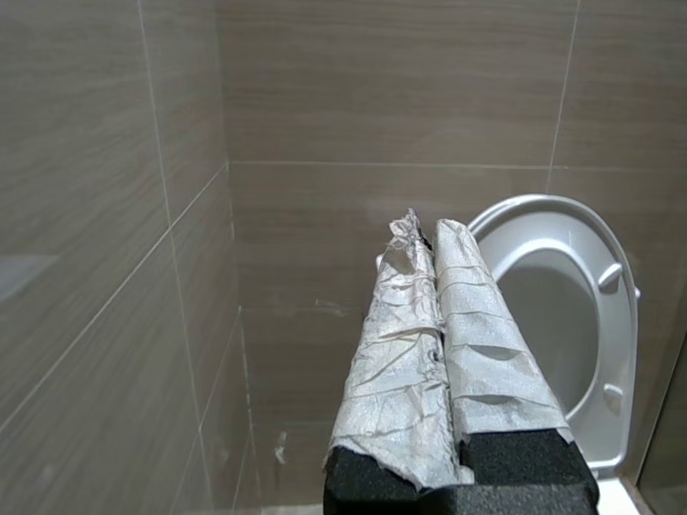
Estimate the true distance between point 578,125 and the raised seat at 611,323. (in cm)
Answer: 39.6 centimetres
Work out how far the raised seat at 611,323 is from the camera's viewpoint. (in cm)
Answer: 73.8 centimetres
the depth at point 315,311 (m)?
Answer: 1.064 metres
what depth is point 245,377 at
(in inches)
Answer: 43.9 inches
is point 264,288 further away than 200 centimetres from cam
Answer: no
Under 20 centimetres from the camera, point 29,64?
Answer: no
